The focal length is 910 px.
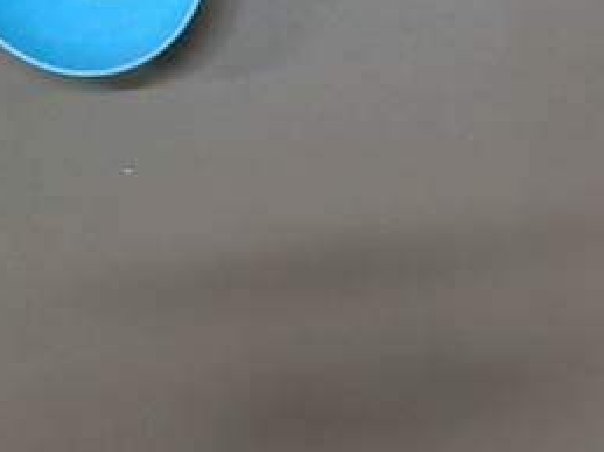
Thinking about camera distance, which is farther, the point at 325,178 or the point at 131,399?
the point at 131,399

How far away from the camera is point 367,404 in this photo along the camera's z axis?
1.918 ft

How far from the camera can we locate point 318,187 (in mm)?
558

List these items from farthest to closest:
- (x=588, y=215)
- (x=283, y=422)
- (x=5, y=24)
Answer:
(x=283, y=422)
(x=588, y=215)
(x=5, y=24)

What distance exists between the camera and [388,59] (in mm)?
540

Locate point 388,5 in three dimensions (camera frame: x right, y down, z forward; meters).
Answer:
(0.051, -0.127, 0.534)

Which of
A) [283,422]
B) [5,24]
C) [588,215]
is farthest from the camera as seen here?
[283,422]

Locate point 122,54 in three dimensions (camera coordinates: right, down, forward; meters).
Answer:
(-0.097, -0.093, 0.520)

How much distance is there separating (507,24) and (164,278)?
259 mm

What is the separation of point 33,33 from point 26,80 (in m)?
0.04

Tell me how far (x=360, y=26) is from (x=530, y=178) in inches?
5.39

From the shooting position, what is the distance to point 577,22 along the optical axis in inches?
20.82

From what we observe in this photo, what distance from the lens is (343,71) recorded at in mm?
543

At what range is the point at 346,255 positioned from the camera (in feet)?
1.85

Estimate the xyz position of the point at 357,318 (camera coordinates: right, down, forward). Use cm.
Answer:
(3.6, 5.9, 57.3)

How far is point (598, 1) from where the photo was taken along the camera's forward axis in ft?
1.73

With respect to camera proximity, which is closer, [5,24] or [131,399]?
[5,24]

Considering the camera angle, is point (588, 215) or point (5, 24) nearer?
point (5, 24)

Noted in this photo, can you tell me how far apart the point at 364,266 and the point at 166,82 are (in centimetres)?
16.1

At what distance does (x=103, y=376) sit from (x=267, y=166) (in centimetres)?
17.3

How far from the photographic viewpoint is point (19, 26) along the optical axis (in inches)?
20.50

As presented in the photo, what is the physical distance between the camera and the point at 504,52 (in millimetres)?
535

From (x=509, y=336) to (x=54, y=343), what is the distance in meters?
0.29
